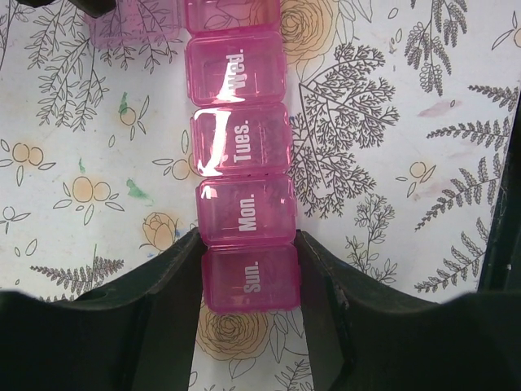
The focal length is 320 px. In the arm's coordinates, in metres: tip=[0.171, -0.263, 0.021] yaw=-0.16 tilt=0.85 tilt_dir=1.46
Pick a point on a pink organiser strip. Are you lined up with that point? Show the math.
Pink organiser strip: at (240, 147)
Where the gripper would land, going straight down: (251, 237)
Offset right in the image ≈ -0.003 m
Offset up in the image ≈ 0.039 m
Image right, in the arm's axes = (cos(yaw), sin(yaw)) = (cos(-0.16), sin(-0.16)) = (0.987, -0.159)
Image up, in the arm's axes = (-sin(yaw), cos(yaw)) = (0.159, 0.987)
Move = offset right · image right + offset up · image up = -0.003 · (0.987, -0.159) + 0.039 · (0.159, 0.987) = (0.003, 0.039) m
Target = tip + move = (0.171, -0.263) + (0.003, 0.039) = (0.174, -0.224) m
Distance to move = √(0.003² + 0.039²) = 0.039 m
Lined up (within 0.02 m)? 0.039 ≥ 0.02, so no
